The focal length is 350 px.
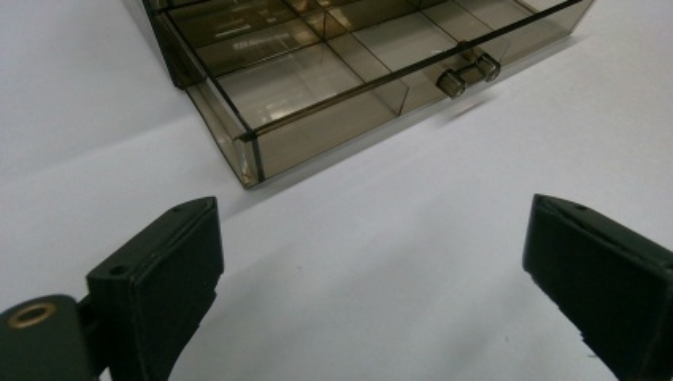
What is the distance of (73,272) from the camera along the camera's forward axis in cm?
11.5

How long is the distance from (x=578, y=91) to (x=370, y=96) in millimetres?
134

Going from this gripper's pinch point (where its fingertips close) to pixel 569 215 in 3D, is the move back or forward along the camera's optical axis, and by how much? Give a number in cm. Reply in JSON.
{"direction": "back", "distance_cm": 4.1}

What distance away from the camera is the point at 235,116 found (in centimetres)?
11.9

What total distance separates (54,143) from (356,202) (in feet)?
0.424

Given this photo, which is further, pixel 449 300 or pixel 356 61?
pixel 356 61

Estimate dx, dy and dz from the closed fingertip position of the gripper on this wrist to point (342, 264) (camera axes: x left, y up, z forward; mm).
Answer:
(8, -19, 11)

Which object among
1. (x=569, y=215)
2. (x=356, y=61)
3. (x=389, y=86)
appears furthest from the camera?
(x=356, y=61)

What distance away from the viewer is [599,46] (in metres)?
0.218

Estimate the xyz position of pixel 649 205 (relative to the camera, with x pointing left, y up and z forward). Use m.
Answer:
(-0.136, -0.006, 0.149)

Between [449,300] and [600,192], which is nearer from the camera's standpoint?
[449,300]

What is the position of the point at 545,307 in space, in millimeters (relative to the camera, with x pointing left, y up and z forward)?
(-73, -41, 120)

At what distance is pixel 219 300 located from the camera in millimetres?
114

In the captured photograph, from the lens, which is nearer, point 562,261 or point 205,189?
point 562,261

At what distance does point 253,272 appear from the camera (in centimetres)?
12.0

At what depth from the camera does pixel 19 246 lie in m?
0.118

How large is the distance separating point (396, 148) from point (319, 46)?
0.079m

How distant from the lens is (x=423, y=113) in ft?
0.562

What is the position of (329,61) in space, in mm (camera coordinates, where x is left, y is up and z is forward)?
(4, 70, 186)

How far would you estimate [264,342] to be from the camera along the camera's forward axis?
108 millimetres

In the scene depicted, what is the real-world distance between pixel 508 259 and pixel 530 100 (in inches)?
3.92

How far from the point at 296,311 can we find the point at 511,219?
9.3cm

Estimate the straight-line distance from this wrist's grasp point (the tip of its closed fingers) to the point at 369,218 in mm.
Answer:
22

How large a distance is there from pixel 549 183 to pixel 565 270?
93 mm

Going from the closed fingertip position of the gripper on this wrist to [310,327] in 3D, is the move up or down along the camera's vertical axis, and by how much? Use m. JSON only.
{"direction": "down", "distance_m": 0.037}

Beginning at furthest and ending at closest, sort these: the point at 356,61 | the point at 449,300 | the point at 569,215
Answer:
the point at 356,61 → the point at 449,300 → the point at 569,215

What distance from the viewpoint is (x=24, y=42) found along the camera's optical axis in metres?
0.179
